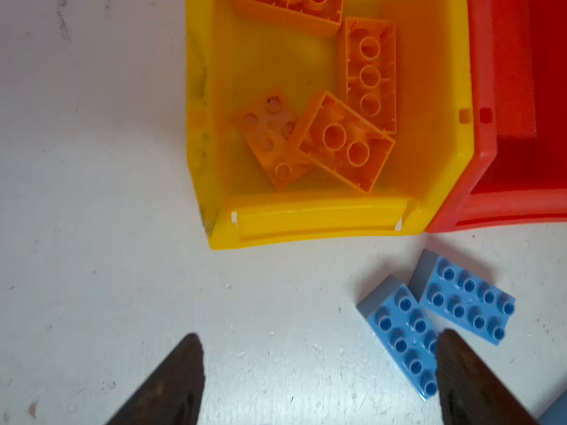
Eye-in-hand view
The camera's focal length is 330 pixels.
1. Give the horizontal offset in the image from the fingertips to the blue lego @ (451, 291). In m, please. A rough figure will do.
right by 0.09 metres
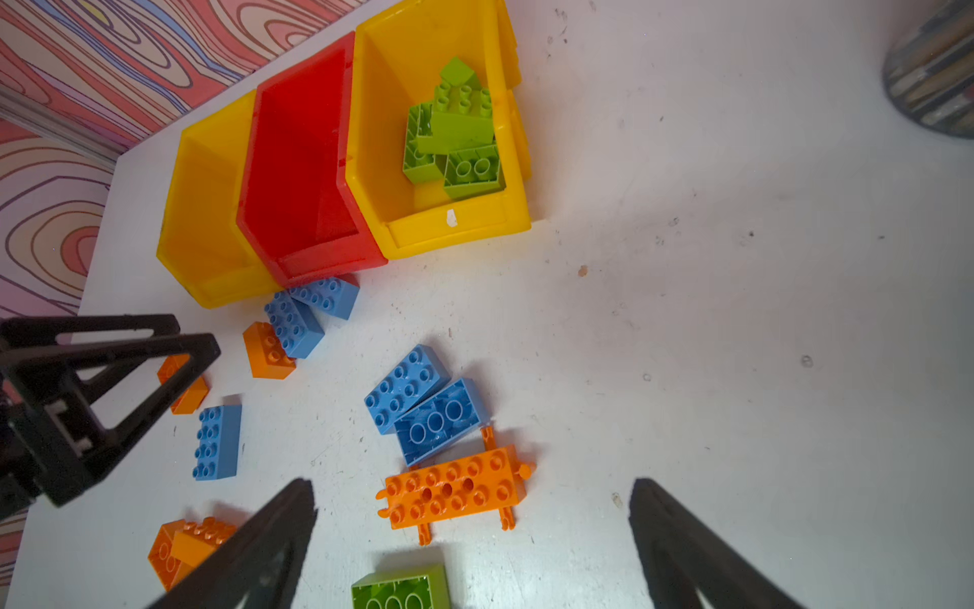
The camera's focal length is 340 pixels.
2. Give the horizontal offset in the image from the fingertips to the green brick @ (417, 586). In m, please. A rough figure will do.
left by 0.04 metres
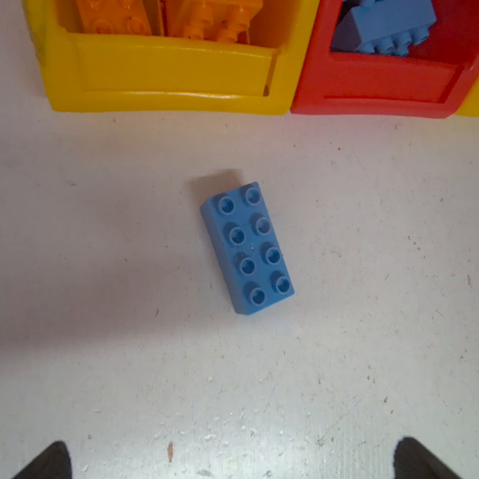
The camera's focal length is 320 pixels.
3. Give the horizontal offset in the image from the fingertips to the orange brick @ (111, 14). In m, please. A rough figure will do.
left by 0.06 metres
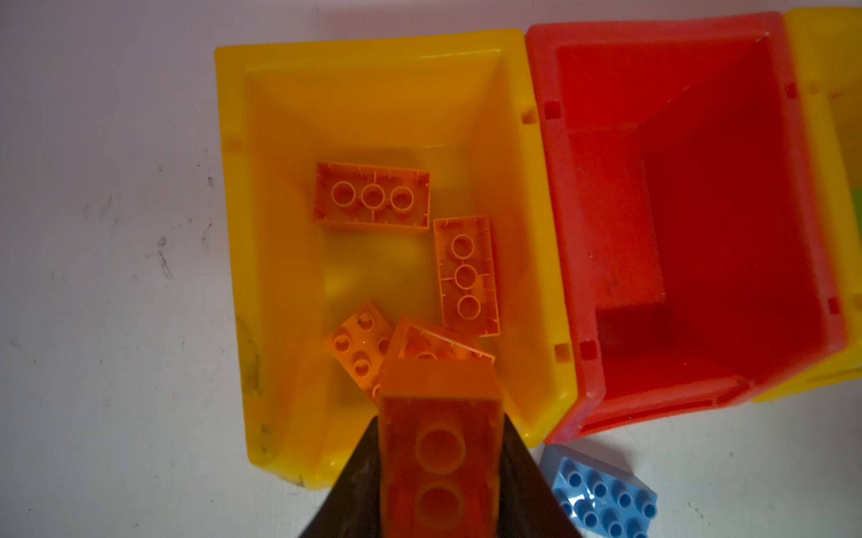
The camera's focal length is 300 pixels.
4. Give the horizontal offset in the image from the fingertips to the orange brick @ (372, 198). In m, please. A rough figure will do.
left by 0.03 metres
